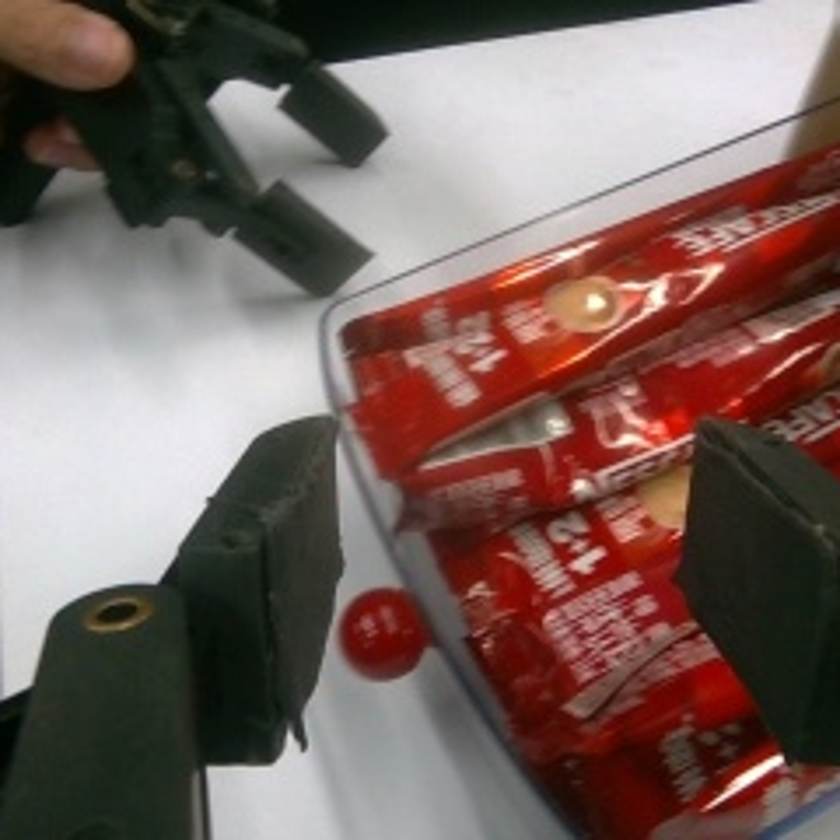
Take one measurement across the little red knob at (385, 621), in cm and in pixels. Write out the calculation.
True span ≈ 1.6 cm
Edges: (385, 589), (385, 677)
Apparent span = 677 - 589 = 88 px
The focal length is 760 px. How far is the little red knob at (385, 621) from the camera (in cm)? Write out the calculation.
Distance from the camera = focal length × true span / apparent span = 760 × 1.6 / 88 = 13.8 cm
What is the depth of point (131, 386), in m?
0.229
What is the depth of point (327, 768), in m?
0.158
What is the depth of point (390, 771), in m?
0.158
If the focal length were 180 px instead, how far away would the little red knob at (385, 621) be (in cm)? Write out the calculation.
Distance from the camera = focal length × true span / apparent span = 180 × 1.6 / 88 = 3.3 cm
